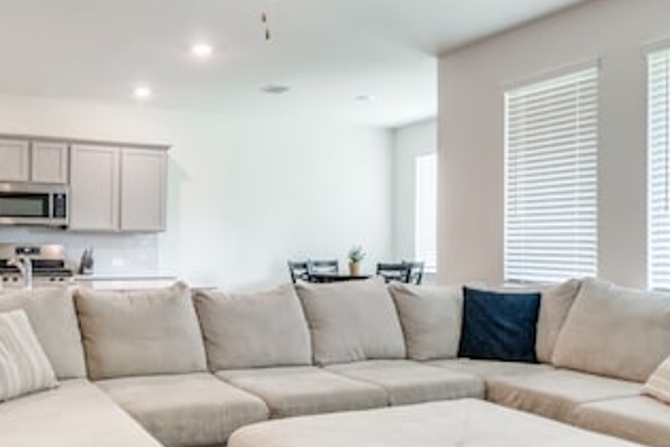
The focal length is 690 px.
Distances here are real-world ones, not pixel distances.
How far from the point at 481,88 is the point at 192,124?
11.6ft

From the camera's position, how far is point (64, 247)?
6.94m

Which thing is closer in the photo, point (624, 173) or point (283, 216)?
point (624, 173)

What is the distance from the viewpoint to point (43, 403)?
8.72 ft

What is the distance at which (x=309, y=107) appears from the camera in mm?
7786

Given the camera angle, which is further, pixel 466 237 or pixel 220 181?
pixel 220 181

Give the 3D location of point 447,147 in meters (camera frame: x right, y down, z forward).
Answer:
(0.89, -0.61, 5.83)

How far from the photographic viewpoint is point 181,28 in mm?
4931

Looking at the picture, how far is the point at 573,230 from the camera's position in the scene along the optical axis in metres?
4.85

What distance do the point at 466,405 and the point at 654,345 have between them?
130 cm

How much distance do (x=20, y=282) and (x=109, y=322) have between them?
3199 millimetres

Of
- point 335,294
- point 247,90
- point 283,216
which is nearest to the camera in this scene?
point 335,294

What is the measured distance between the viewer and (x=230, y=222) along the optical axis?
796 cm

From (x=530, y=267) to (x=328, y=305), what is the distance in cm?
176

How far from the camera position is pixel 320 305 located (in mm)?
4125

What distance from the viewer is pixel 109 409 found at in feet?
8.55

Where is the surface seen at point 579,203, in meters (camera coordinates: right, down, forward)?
(1.59, -0.12, 4.79)

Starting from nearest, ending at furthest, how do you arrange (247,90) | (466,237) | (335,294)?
(335,294), (466,237), (247,90)

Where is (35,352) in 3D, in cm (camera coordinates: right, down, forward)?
(-136, 58, 292)

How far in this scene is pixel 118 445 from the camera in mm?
2143

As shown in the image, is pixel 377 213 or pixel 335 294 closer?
pixel 335 294

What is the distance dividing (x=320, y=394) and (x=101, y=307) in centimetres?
125

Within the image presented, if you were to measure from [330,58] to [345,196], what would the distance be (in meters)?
3.12
